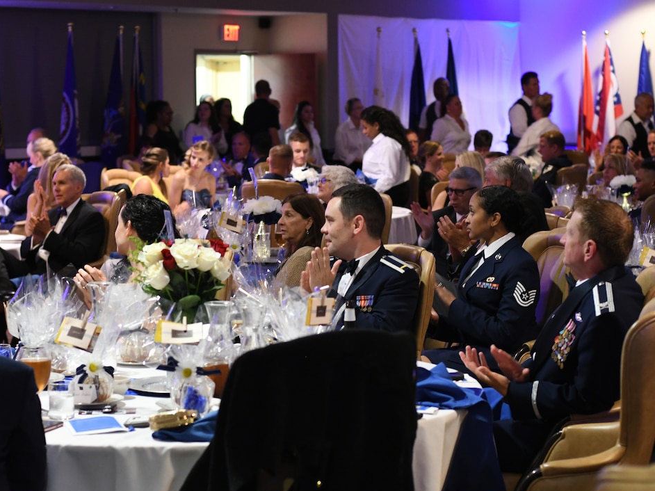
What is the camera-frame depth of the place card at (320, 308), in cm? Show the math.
Opposite edges: (319, 294), (319, 325)
True size parallel to the image plane ~ 9.0 cm
Apparent size = 325 - 294 = 31 px
Focal length ~ 970 px
Depth = focal length * true size / apparent size = 970 * 9.0 / 31 = 281.6 cm
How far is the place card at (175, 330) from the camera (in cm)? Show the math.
Opposite edges: (155, 331), (203, 334)
True size parallel to the image plane ~ 13.7 cm
Apparent size = sqrt((203 - 155)**2 + (334 - 331)**2) = 48 px
Depth = focal length * true size / apparent size = 970 * 13.7 / 48 = 276.9 cm
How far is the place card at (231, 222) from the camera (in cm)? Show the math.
Opposite edges: (219, 218), (244, 227)
True size parallel to the image plane ~ 12.5 cm
Apparent size = sqrt((244 - 219)**2 + (227 - 218)**2) = 27 px
Depth = focal length * true size / apparent size = 970 * 12.5 / 27 = 449.1 cm
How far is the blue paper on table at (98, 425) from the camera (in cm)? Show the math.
Opposite edges: (72, 431), (126, 427)
True size parallel to the image plane ~ 14.4 cm
Apparent size = sqrt((126 - 72)**2 + (431 - 427)**2) = 54 px
Depth = focal length * true size / apparent size = 970 * 14.4 / 54 = 258.7 cm
